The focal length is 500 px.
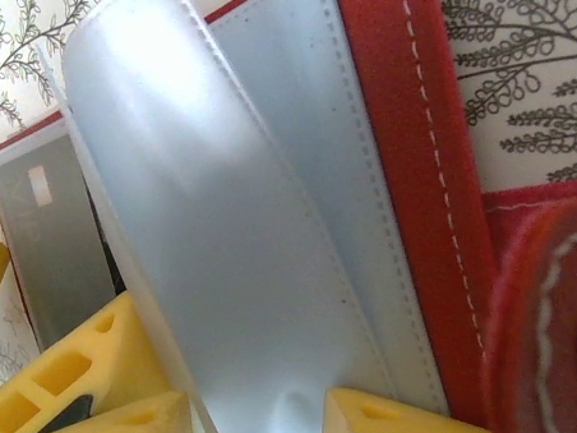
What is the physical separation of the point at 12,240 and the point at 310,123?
0.457 ft

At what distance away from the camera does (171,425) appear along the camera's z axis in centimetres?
7.4

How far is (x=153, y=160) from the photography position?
9.1 cm

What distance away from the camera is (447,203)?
7.3cm

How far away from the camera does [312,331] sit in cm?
9.0

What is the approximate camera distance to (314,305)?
8.8cm

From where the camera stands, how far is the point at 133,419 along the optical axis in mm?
77

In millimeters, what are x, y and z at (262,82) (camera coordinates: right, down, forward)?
(-4, -21, 79)

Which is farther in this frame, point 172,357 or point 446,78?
point 172,357

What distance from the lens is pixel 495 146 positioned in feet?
0.233

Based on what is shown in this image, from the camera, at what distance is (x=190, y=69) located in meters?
0.083

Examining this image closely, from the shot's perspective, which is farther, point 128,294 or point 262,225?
point 128,294

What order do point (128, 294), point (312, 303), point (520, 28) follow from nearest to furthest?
1. point (520, 28)
2. point (312, 303)
3. point (128, 294)

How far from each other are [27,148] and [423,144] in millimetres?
125

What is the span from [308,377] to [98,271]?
2.95 inches

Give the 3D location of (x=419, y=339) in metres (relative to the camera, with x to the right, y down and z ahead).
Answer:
(0.021, 0.020, 0.081)

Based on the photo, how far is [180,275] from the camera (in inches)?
3.78

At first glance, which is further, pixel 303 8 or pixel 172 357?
pixel 172 357

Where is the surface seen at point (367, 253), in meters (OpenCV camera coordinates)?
(0.013, 0.006, 0.081)

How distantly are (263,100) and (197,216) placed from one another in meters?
0.025

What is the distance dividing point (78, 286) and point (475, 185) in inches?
4.77

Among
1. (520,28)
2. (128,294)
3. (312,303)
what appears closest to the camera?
(520,28)

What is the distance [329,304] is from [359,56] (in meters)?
0.041
